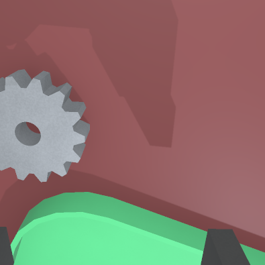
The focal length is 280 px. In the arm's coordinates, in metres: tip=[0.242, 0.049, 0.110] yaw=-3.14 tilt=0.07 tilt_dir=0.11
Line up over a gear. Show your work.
Gear: pixel (37, 111)
Spot straight below the gripper: (115, 185)
Offset right in the image ≈ -0.032 m
Offset up in the image ≈ 0.045 m
Image right, in the arm's axes = (cos(yaw), sin(yaw)) = (cos(-3.14), sin(-3.14)) = (-1.000, -0.002)
Image up, in the arm's axes = (-sin(yaw), cos(yaw)) = (0.002, -1.000)
Move = offset right × image right + offset up × image up = -0.032 × (-1.000, -0.002) + 0.045 × (0.002, -1.000) = (0.032, -0.045) m
New position = tip + move = (0.242, 0.049) + (0.032, -0.045) = (0.274, 0.004) m
Length of the move = √(0.032² + (-0.045)²) = 0.055 m
Lined up before the move (within 0.02 m)? 0.055 ≥ 0.02, so no
